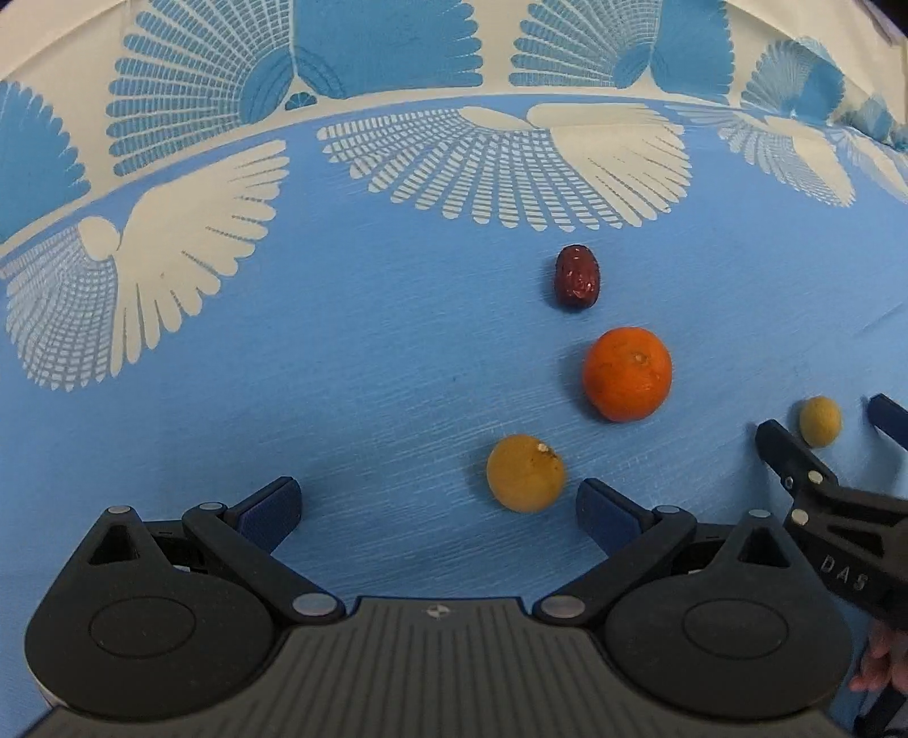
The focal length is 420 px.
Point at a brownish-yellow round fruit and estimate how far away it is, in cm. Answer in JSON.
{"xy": [525, 472], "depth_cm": 13.0}
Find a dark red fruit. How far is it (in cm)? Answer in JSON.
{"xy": [575, 267], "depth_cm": 17.4}
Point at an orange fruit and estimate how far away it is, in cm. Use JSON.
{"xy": [629, 365], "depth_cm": 14.1}
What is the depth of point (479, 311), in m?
0.181
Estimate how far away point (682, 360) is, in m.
0.166
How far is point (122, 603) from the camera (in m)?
0.048
